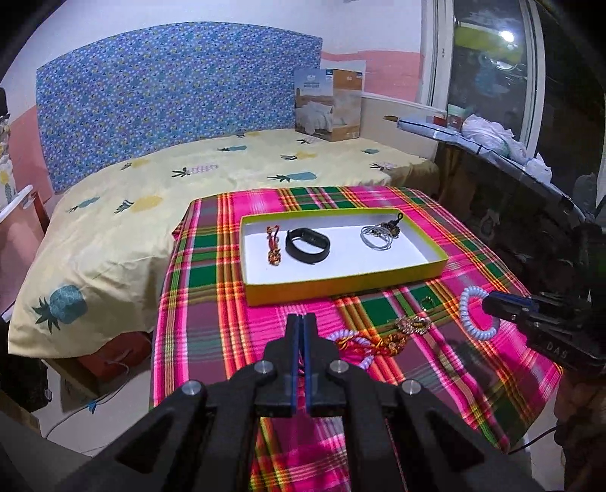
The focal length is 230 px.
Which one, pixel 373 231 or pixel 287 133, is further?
pixel 287 133

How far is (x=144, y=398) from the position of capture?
1.739 feet

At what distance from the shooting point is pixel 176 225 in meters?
0.505

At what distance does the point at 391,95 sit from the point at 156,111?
149.0cm

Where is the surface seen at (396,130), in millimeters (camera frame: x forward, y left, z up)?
(1274, -637, 857)

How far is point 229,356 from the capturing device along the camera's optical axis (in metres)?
0.201

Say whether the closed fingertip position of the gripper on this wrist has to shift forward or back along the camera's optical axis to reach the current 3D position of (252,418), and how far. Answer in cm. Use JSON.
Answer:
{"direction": "back", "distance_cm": 7.4}

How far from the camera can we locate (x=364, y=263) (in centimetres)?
31.8

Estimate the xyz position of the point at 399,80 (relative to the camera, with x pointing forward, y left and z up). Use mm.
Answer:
(1112, -671, 1209)

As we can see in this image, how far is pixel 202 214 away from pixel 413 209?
44.4 cm

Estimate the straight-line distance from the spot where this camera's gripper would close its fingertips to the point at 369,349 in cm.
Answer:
11.6

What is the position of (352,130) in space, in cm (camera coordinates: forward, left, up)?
(144.3, -37.5, 92.0)

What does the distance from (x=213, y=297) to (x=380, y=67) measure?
5.857ft

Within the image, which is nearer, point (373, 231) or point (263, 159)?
point (373, 231)

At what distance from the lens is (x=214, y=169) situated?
852mm

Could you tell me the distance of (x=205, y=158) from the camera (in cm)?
98.8

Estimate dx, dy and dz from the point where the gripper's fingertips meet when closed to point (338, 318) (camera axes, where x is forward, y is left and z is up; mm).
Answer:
(115, -42, -28)

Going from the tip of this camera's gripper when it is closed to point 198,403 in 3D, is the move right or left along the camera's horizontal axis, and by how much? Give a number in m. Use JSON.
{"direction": "left", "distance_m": 0.031}

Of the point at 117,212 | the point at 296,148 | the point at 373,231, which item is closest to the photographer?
the point at 373,231

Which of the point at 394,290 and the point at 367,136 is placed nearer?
the point at 394,290

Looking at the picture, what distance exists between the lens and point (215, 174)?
0.802 meters

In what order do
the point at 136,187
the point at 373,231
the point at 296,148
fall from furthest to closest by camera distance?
the point at 296,148
the point at 136,187
the point at 373,231

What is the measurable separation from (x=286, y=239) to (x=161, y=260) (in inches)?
12.20

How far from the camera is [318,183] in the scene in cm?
74.4

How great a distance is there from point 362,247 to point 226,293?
0.208m

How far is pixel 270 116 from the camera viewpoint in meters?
1.413

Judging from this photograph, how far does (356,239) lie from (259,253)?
0.507 ft
